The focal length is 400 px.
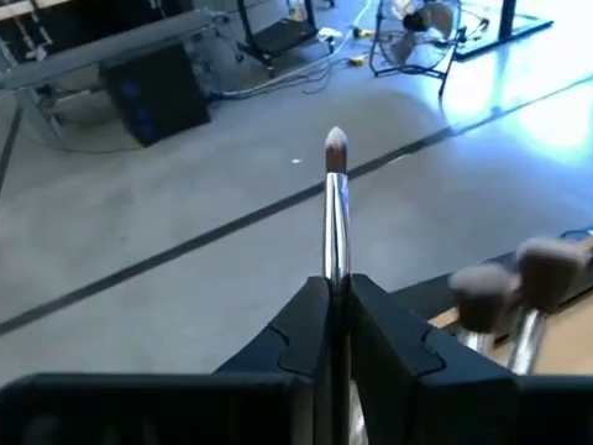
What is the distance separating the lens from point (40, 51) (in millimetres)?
2285

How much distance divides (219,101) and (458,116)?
156.2 centimetres

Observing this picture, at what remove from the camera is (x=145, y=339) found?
4.574 feet

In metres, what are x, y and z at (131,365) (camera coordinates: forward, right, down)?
(1.321, -0.546, 0.473)

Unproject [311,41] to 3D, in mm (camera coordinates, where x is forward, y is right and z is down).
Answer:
(2905, 113, -1312)

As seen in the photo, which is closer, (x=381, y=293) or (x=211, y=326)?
(x=381, y=293)

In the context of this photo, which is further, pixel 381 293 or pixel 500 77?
pixel 500 77

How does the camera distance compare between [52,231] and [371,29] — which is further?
[371,29]

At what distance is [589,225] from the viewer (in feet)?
4.528

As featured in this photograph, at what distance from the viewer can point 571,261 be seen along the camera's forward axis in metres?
0.129

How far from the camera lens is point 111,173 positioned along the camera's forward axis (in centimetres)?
231.7

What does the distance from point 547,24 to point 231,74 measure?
86.56 inches

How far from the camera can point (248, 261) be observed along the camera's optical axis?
157.5 cm

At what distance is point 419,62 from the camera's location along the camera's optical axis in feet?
7.945

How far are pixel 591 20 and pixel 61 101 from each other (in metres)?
3.540

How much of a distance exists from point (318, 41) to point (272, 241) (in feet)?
6.512

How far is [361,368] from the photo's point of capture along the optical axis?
8.7 centimetres

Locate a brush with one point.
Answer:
(332, 216)
